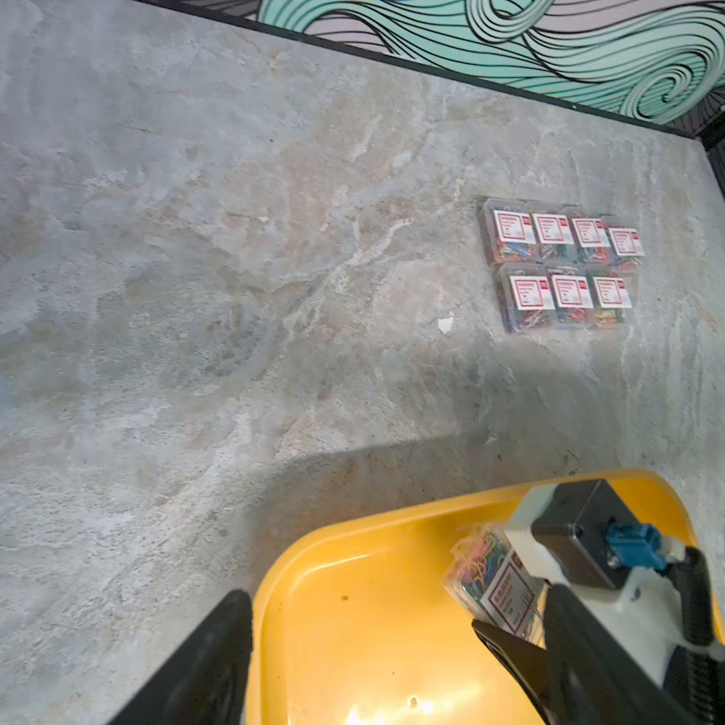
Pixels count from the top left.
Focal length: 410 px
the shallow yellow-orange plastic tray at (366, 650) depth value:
0.286 m
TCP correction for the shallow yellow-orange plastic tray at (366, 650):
Left: 0.022 m and down: 0.206 m
